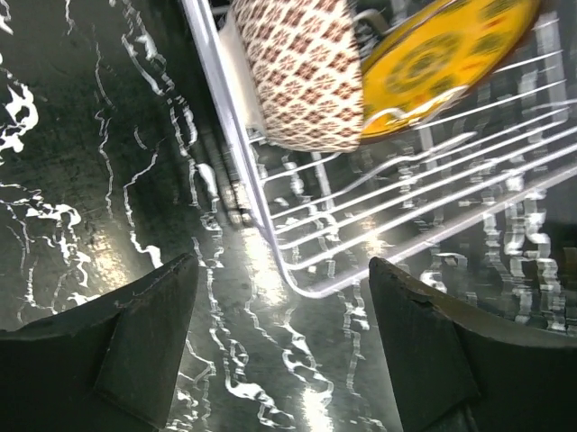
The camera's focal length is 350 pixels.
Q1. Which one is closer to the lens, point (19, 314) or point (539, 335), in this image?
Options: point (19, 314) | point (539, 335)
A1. point (539, 335)

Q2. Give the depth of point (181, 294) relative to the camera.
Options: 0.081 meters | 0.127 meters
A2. 0.127 meters

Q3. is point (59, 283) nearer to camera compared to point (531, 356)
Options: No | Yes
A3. No

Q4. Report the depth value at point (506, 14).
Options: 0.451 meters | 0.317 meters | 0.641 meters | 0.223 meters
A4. 0.223 meters

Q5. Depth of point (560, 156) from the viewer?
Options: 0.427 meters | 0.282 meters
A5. 0.427 meters

